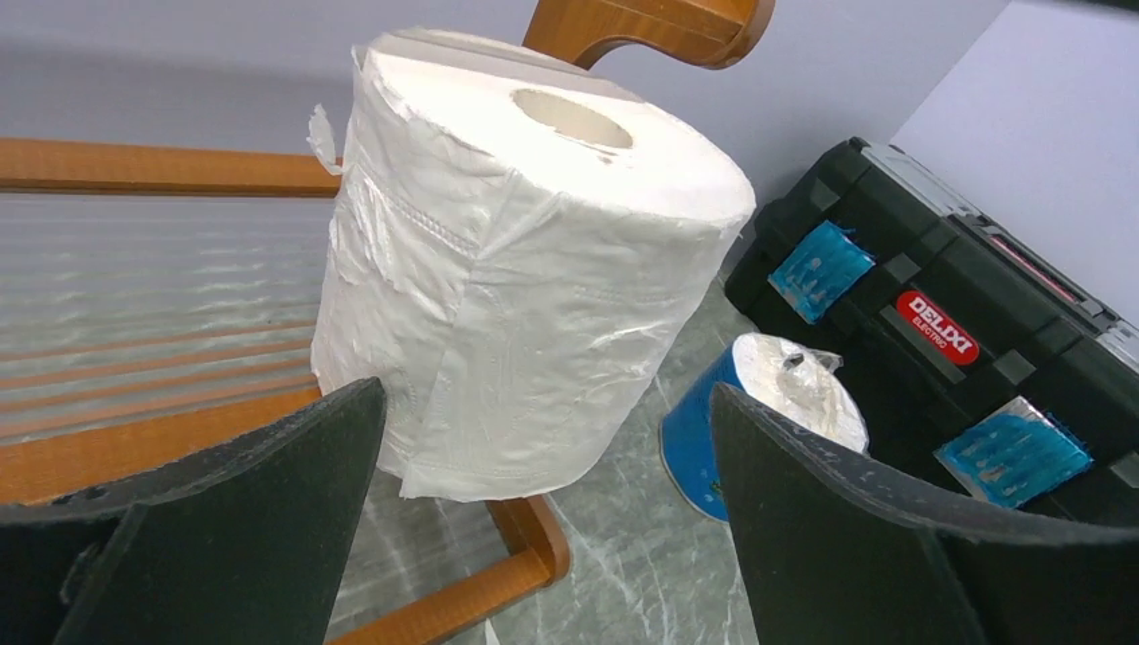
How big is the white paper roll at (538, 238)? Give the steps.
True size ≈ 13.6 cm
Endpoints: (499, 498), (565, 65)
Size in pixels = √((565 - 499)² + (498 - 65)²) = 438 px
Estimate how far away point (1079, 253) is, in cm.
58.1
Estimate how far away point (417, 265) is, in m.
0.129
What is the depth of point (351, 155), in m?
0.136
